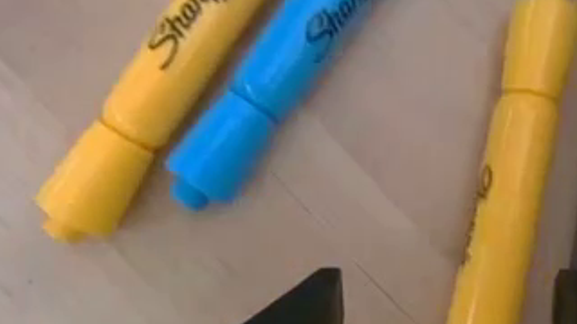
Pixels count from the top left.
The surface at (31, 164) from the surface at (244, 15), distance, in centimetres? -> 6.5 centimetres
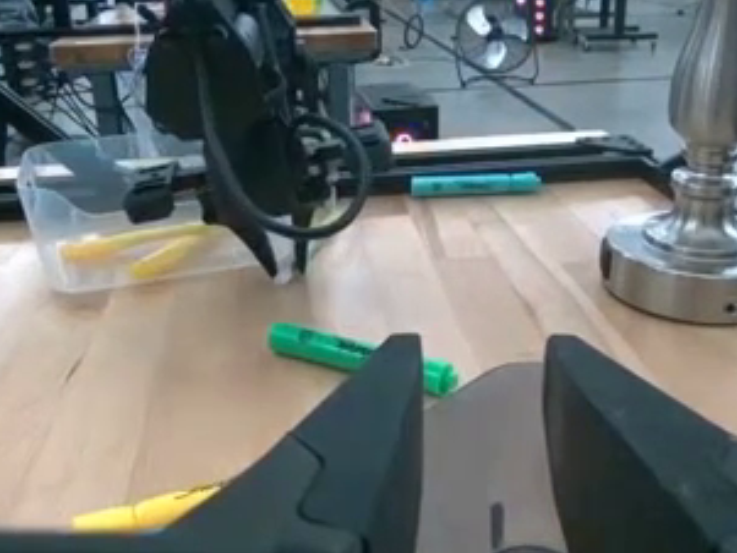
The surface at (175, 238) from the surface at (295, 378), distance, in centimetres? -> 19.7 centimetres
